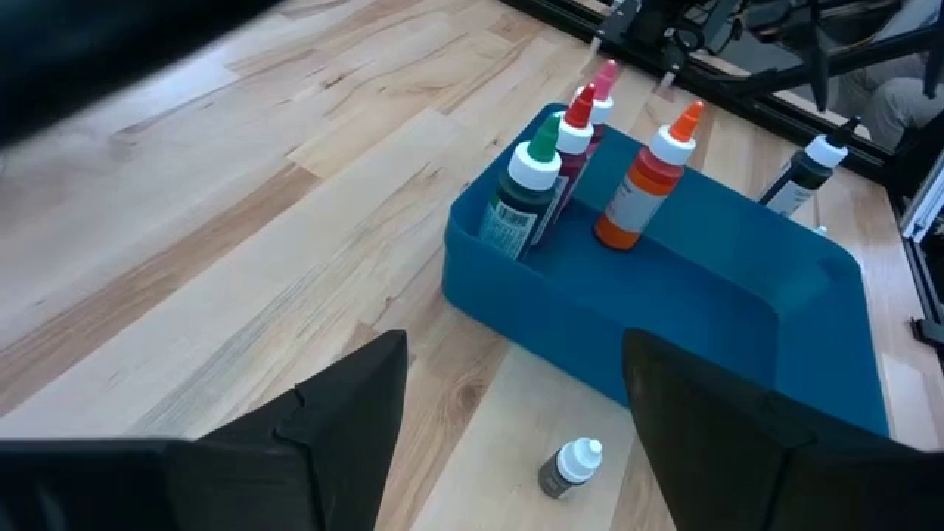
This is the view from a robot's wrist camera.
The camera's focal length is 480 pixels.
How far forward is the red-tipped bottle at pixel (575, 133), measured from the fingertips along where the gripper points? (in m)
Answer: 0.20
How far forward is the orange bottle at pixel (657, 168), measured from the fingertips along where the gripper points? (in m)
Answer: 0.23
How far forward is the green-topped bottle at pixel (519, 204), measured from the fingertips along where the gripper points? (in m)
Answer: 0.17
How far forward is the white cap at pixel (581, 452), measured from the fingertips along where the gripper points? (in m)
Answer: 0.08
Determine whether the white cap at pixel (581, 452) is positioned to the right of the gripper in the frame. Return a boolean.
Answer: True
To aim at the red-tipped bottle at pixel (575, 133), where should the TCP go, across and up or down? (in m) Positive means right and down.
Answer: [0.05, -0.03]
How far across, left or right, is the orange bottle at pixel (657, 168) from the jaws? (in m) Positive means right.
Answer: 0.11
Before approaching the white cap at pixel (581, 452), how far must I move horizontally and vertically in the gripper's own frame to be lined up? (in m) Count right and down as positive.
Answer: [0.04, 0.10]
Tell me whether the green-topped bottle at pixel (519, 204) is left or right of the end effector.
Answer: right
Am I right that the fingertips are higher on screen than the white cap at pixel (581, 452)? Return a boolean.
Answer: True
